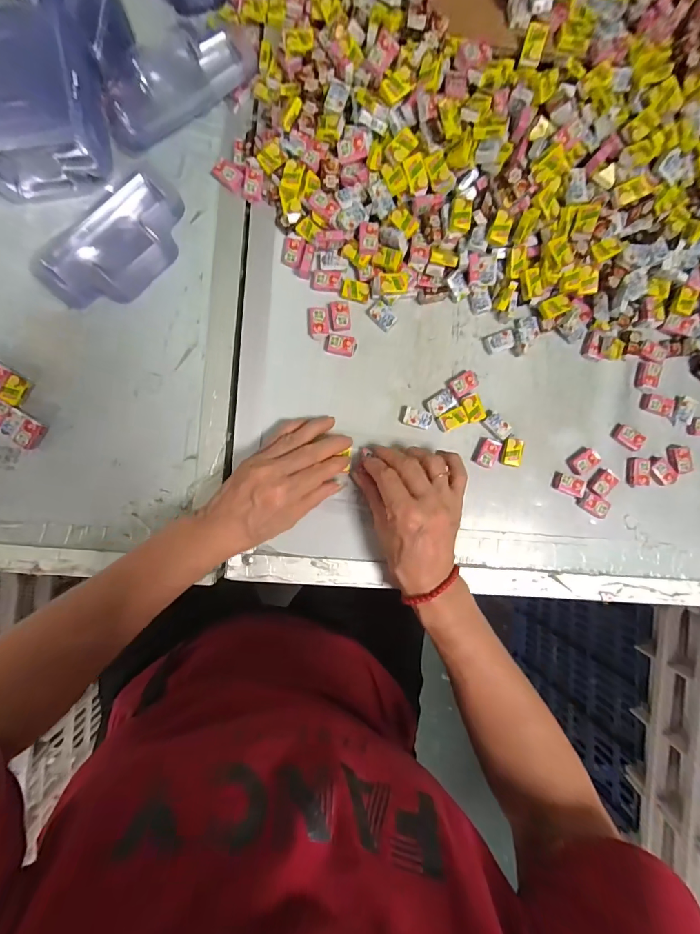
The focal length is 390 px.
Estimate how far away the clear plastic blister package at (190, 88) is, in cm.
35.6
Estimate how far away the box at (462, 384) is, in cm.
37.3
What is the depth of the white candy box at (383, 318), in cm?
37.0
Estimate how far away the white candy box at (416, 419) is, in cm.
37.0
